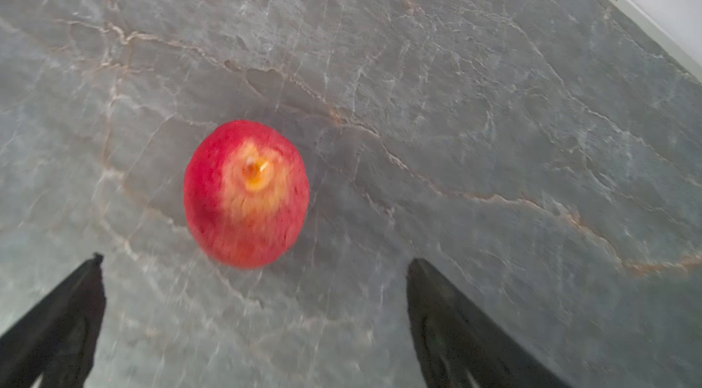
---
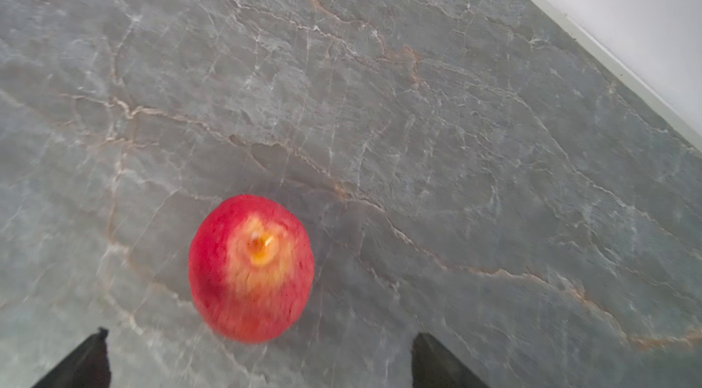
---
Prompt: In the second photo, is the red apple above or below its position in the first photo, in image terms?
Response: Below

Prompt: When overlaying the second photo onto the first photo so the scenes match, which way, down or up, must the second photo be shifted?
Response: Up

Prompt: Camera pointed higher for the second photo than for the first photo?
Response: Yes

